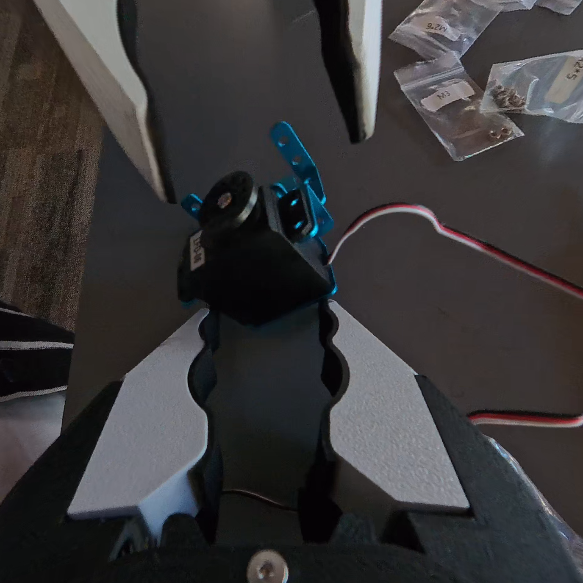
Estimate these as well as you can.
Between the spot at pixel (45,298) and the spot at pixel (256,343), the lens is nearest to the spot at pixel (256,343).
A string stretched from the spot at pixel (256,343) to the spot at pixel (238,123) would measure 0.129 meters.
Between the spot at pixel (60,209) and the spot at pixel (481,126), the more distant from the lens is the spot at pixel (60,209).
